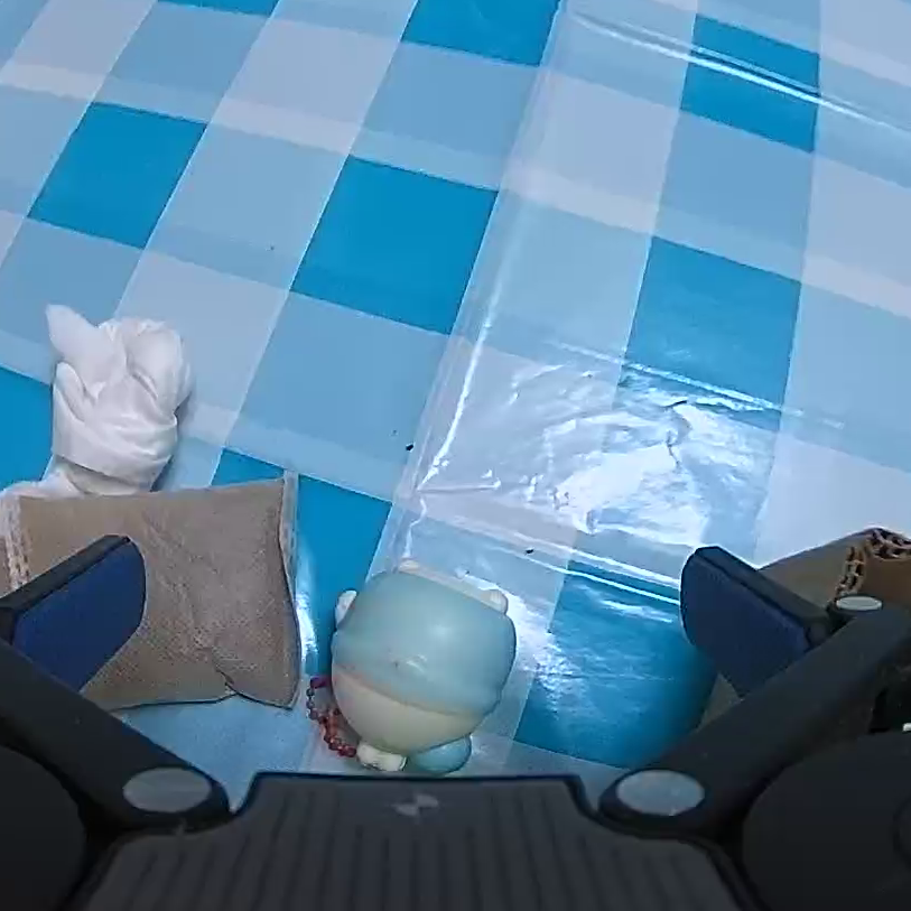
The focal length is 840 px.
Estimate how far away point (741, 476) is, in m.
0.236
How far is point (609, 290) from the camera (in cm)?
25.9
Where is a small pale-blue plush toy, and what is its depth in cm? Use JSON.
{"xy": [423, 647], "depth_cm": 18.4}
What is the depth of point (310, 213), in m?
0.273
